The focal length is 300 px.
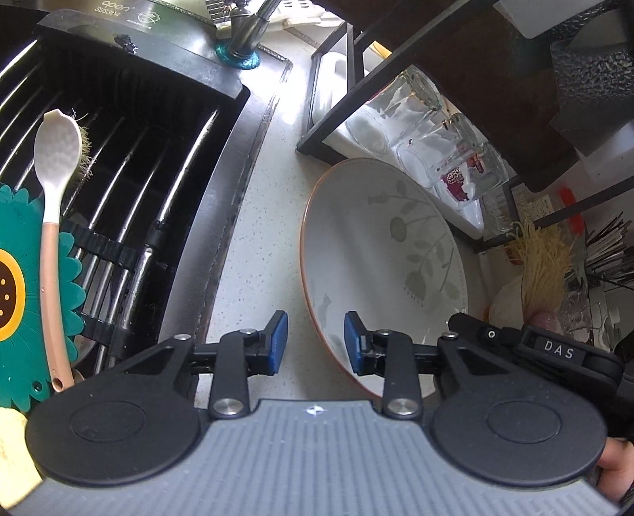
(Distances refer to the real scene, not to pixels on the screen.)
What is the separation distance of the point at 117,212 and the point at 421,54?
0.822ft

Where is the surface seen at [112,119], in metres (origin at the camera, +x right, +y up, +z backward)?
(-0.192, 0.121, -0.210)

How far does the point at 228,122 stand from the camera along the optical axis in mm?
205

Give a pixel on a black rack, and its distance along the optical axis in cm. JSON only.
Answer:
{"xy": [118, 158], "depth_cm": 21.5}

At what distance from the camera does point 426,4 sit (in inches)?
6.26

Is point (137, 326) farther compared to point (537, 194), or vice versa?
point (537, 194)

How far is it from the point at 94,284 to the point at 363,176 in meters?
0.229

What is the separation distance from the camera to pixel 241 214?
0.183 meters

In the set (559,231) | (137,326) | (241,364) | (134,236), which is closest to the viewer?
(241,364)

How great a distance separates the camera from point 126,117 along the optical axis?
21.9 centimetres

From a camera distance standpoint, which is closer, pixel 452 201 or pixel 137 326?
pixel 137 326

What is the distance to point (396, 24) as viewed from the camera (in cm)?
18.5

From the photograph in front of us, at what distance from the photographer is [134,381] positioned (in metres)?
0.061

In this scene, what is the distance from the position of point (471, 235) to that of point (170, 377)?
1.203 feet

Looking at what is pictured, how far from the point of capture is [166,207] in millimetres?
167

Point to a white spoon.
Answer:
[50, 198]

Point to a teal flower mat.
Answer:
(23, 297)

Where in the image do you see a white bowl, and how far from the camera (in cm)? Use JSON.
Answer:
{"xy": [380, 257], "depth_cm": 23.9}

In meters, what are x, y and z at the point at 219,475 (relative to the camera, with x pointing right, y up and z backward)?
(-0.017, -0.039, -0.038)

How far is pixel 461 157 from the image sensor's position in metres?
0.304
